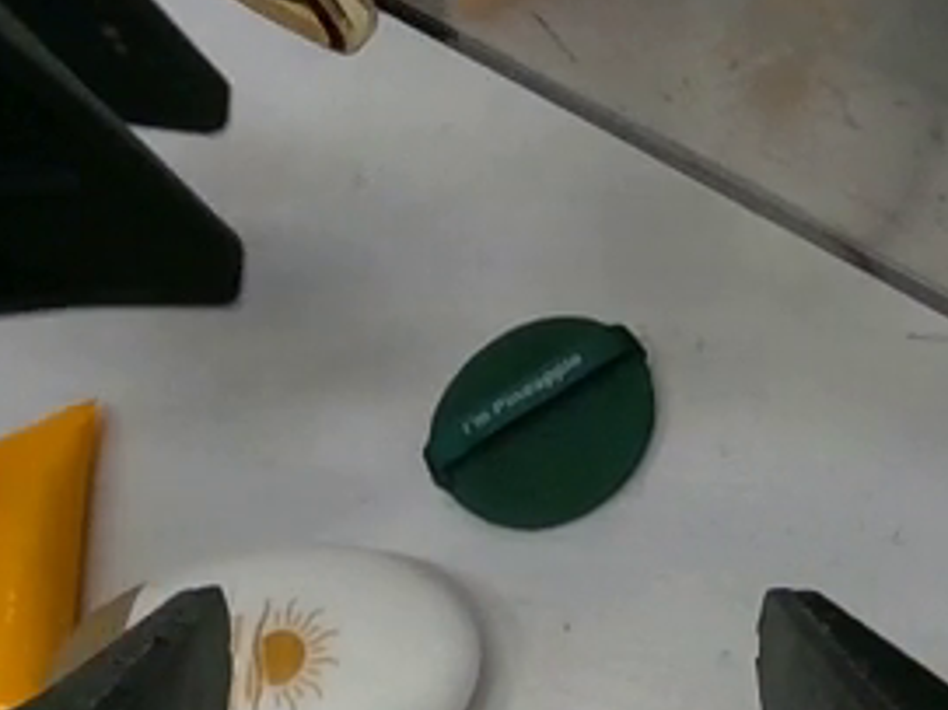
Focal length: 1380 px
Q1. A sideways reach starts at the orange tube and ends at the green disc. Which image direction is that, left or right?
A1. right

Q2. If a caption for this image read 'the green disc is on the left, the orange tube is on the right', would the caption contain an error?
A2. yes

